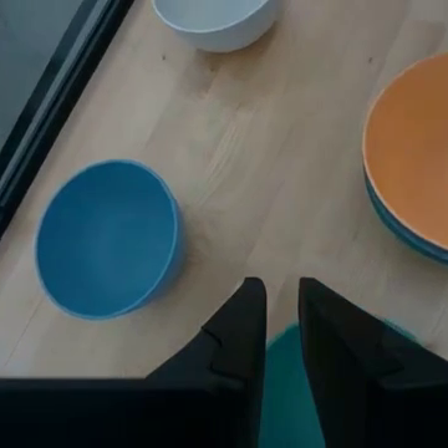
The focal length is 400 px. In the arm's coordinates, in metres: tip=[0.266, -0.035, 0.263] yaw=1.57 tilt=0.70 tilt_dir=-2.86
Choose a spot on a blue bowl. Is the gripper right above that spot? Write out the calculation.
Blue bowl: at (108, 244)
Spot straight below the gripper: (329, 341)
Offset right in the image ~ -0.222 m
Offset up in the image ~ 0.100 m
Image right, in the arm's axes = (cos(yaw), sin(yaw)) = (cos(1.57), sin(1.57)) = (0.001, 1.000)
Image up, in the arm's axes = (-sin(yaw), cos(yaw)) = (-1.000, 0.001)
Move = offset right * image right + offset up * image up = -0.222 * (0.001, 1.000) + 0.100 * (-1.000, 0.001) = (-0.100, -0.222) m
Target = tip + move = (0.266, -0.035) + (-0.100, -0.222) = (0.166, -0.257) m
Distance to move = sqrt((-0.100)**2 + (-0.222)**2) = 0.243 m
Lined up (within 0.02 m)? 0.243 >= 0.02, so no
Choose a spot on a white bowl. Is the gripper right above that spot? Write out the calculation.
White bowl: at (238, 29)
Spot straight below the gripper: (329, 341)
Offset right in the image ~ -0.066 m
Offset up in the image ~ 0.293 m
Image right, in the arm's axes = (cos(yaw), sin(yaw)) = (cos(1.57), sin(1.57)) = (0.001, 1.000)
Image up, in the arm's axes = (-sin(yaw), cos(yaw)) = (-1.000, 0.001)
Move = offset right * image right + offset up * image up = -0.066 * (0.001, 1.000) + 0.293 * (-1.000, 0.001) = (-0.293, -0.066) m
Target = tip + move = (0.266, -0.035) + (-0.293, -0.066) = (-0.027, -0.101) m
Distance to move = sqrt((-0.293)**2 + (-0.066)**2) = 0.300 m
Lined up (within 0.02 m)? 0.300 >= 0.02, so no
